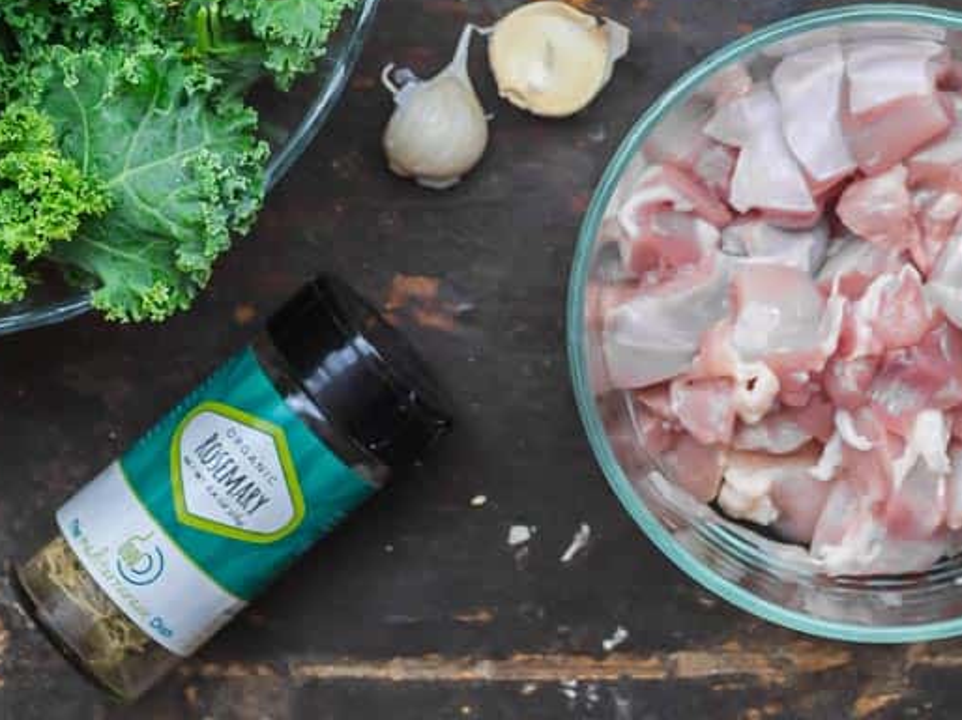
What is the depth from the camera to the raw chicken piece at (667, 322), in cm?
92.3
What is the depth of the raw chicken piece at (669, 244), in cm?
92.8
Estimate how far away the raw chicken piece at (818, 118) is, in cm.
93.1
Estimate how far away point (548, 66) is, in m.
0.966
